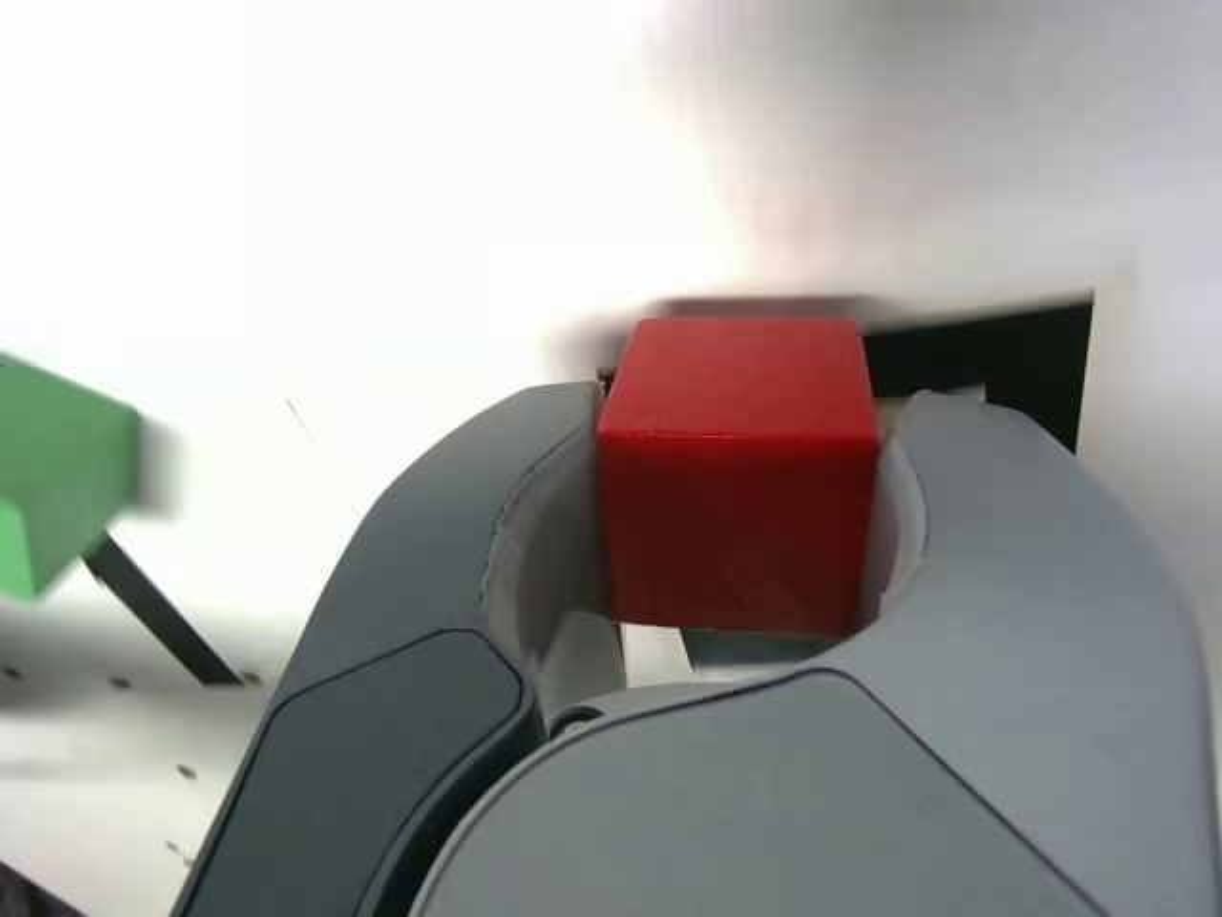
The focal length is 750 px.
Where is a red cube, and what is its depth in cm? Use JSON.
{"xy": [736, 425], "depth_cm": 10.6}
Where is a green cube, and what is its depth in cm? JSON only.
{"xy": [69, 440], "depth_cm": 18.2}
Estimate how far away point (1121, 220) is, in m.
0.13
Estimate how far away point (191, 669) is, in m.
0.28
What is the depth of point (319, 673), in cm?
7.3
